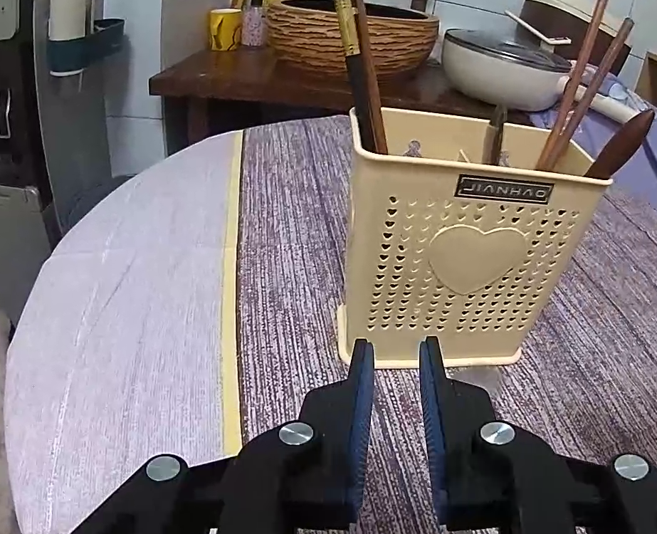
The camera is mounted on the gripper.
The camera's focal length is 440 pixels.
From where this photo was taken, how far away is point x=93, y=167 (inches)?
About 36.4in from the camera.
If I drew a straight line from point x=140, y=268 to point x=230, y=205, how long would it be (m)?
Estimated: 0.118m.
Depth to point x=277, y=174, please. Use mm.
475mm from the camera.
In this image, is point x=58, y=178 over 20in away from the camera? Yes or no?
Yes
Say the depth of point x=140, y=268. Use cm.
Roughly 34.7cm from the viewpoint.
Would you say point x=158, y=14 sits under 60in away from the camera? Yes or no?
Yes
